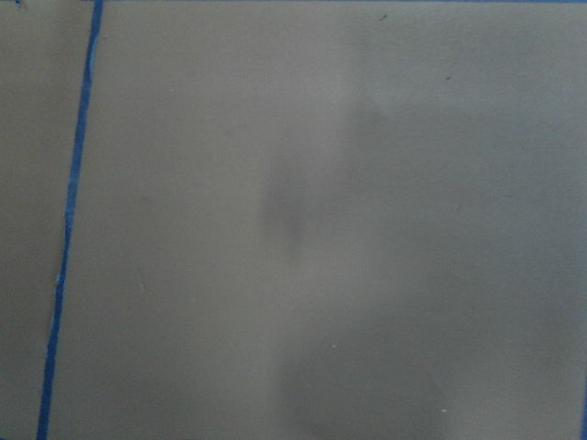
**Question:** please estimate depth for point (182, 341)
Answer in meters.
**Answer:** 0.338m

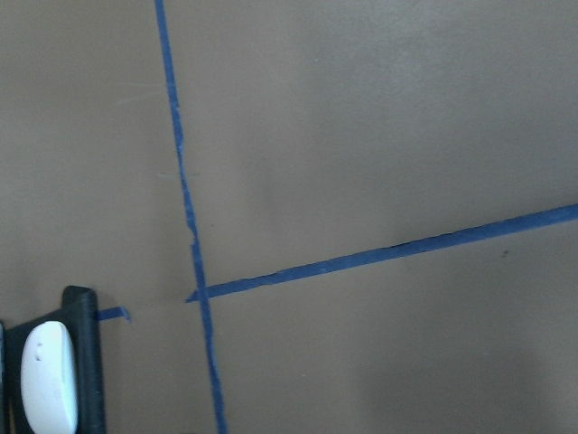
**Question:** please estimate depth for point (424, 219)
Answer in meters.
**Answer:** 0.312m

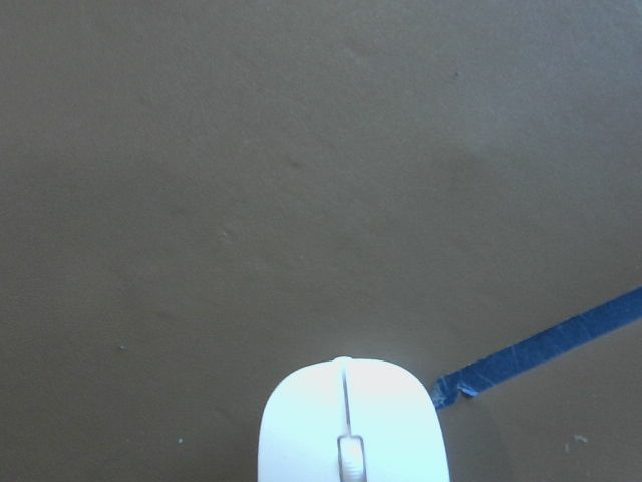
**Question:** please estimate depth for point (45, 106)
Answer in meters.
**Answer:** 0.158m

